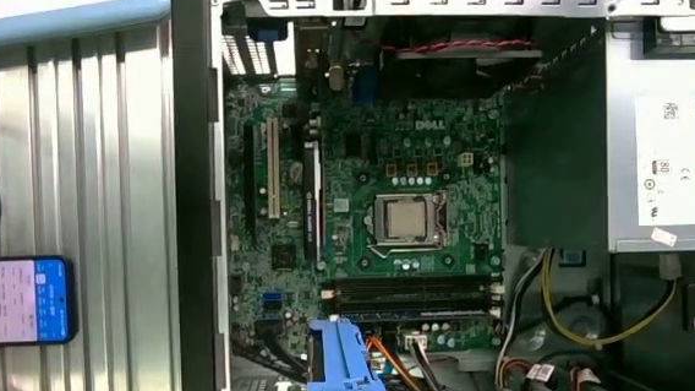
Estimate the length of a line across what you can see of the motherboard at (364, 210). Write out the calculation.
True size ≈ 19.8 cm
Edge pixels: (364, 105), (366, 331)
Size in pixels = √((366 − 364)² + (331 − 105)²) = 226 px
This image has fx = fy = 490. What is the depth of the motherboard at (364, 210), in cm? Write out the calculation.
Depth = focal length × true size / size in pixels = 490 × 19.8 / 226 = 42.9 cm
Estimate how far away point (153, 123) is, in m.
0.438
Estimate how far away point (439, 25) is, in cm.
28.0
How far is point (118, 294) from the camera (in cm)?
44.1
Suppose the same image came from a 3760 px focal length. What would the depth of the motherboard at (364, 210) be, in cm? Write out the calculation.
Depth = focal length × true size / size in pixels = 3760 × 19.8 / 226 = 329.4 cm
